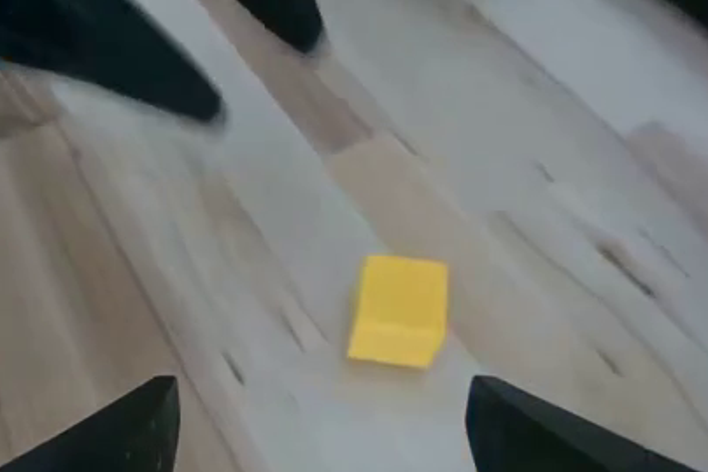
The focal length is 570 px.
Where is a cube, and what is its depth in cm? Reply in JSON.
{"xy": [400, 311], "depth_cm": 19.3}
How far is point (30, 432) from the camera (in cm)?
20.5
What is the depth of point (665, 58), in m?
0.289
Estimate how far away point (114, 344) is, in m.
0.221
